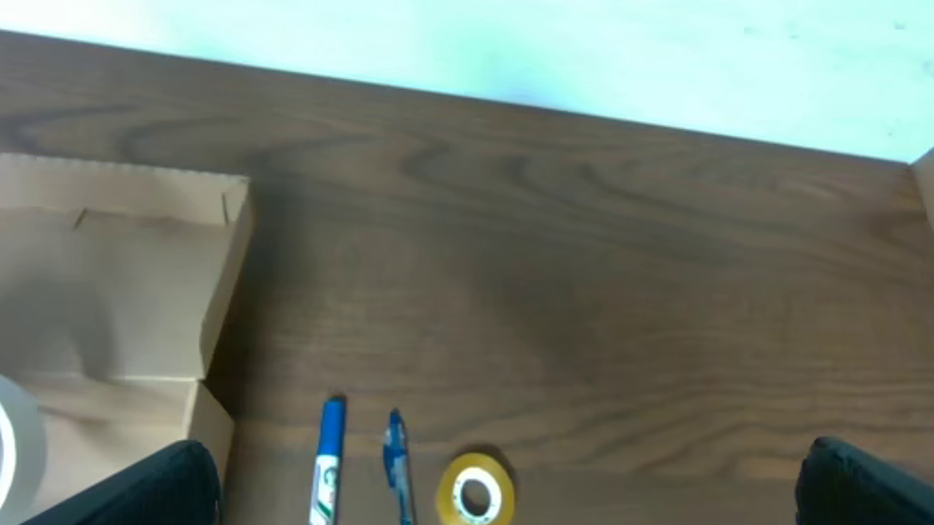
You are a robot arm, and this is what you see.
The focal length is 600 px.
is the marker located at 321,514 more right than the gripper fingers no
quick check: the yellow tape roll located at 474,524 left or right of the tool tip left
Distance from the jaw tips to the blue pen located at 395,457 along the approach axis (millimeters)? 260 mm
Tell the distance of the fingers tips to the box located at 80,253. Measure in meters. 0.399 m
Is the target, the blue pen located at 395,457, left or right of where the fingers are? left
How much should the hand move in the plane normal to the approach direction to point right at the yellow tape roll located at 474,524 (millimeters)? 21 mm left, then 254 mm down
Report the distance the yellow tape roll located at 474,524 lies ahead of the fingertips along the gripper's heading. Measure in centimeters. 22.5 cm
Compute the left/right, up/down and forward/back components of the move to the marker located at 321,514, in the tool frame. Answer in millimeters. 121 mm left, then 239 mm down, then 217 mm forward
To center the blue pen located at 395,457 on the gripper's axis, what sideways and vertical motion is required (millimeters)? 79 mm left, then 228 mm down
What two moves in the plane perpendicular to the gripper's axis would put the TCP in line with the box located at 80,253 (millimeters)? 275 mm left, then 78 mm down
